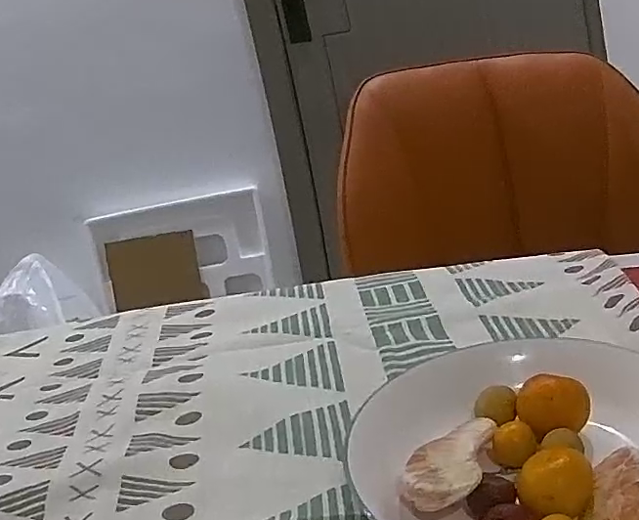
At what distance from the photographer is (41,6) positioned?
171.8 cm

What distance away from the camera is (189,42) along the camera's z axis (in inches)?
69.64

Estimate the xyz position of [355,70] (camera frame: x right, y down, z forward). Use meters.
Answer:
(0.102, -0.475, 1.799)

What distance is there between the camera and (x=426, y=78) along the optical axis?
925mm

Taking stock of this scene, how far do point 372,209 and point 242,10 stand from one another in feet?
3.577

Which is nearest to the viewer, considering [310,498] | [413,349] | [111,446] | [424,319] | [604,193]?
[310,498]

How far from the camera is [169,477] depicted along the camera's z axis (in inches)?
16.74

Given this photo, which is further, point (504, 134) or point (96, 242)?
point (96, 242)

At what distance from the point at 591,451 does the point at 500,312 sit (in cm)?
19.8

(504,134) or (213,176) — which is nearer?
(504,134)

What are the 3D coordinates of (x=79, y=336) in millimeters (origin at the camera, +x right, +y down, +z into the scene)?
(-225, 70, 658)

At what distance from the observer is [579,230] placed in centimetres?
91.3

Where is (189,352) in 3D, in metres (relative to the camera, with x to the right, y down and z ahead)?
(-0.106, 0.075, 0.582)

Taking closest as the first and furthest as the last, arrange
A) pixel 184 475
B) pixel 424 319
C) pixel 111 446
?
pixel 184 475 < pixel 111 446 < pixel 424 319

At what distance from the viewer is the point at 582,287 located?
1.899ft

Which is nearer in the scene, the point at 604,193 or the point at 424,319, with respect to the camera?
the point at 424,319

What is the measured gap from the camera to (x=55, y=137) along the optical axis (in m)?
1.835

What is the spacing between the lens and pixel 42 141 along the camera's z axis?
1.840 metres

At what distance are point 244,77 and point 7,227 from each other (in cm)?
78.2

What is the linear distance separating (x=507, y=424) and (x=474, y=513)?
6.2 cm

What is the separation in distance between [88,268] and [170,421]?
156.7cm

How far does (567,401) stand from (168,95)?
1599 millimetres

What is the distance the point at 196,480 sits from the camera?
419 mm
